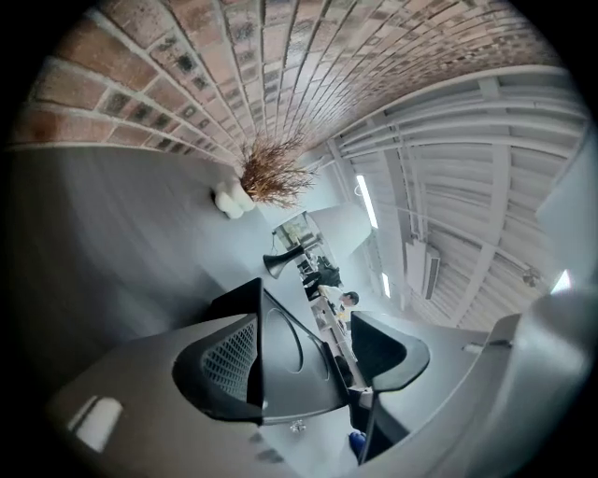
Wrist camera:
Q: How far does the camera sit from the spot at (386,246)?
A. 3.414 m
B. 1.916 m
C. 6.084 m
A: A.
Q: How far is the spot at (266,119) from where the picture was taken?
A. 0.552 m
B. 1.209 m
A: A.
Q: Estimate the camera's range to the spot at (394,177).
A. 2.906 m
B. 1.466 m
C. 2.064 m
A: C.
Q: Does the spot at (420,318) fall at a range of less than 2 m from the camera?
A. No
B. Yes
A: A.
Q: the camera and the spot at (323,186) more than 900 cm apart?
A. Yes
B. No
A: B.
